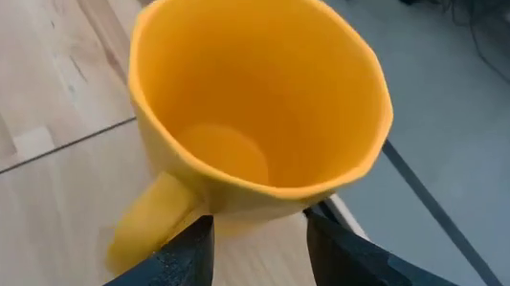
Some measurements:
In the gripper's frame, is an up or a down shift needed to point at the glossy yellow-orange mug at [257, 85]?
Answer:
Go up.
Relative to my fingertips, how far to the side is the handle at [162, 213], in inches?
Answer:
1.3 in to the left or so.
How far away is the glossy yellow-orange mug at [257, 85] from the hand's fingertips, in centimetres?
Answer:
Close to 7.1 cm.
